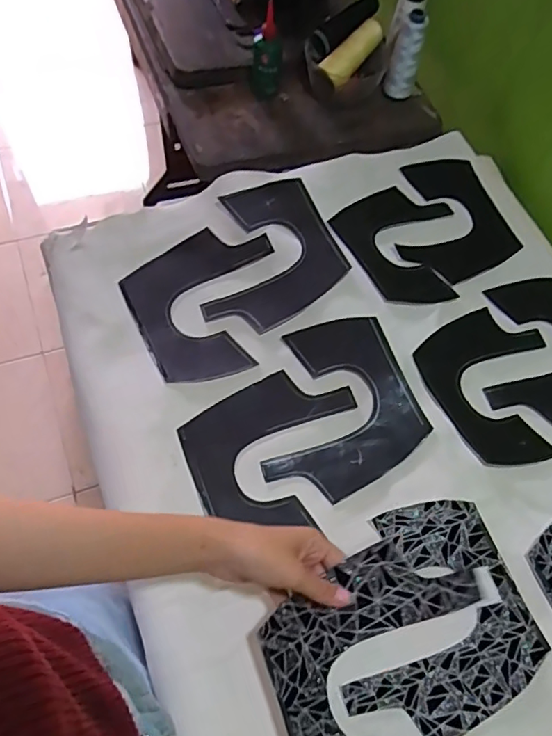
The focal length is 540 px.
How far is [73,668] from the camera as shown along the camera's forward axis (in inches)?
10.00

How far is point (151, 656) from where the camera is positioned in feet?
1.488

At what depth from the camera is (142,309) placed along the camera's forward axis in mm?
631

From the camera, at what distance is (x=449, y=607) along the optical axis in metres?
0.381

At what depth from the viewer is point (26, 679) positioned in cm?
19.4

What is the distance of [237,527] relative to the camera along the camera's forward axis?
405 millimetres

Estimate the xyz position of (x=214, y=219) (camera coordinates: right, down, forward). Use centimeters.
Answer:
(-7.5, -18.0, 67.6)

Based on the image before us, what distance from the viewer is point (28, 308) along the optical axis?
5.069 feet

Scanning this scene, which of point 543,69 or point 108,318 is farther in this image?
point 543,69

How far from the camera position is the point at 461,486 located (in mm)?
515

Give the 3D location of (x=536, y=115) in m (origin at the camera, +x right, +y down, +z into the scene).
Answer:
(0.343, -0.329, 0.725)

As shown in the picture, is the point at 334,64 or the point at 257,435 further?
the point at 334,64

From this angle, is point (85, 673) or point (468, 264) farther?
point (468, 264)

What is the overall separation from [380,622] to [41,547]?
0.255 metres

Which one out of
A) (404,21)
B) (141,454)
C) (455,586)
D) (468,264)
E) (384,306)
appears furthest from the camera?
(404,21)

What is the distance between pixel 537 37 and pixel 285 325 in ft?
1.650

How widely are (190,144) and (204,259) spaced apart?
0.240m

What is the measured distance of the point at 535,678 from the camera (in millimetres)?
439

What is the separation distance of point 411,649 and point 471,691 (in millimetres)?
57

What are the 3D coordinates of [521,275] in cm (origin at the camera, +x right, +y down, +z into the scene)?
(30.7, -11.4, 67.4)

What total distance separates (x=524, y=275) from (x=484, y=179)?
0.156m

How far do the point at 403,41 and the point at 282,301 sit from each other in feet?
1.481

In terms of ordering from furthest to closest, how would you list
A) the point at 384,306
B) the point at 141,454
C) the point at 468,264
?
1. the point at 468,264
2. the point at 384,306
3. the point at 141,454
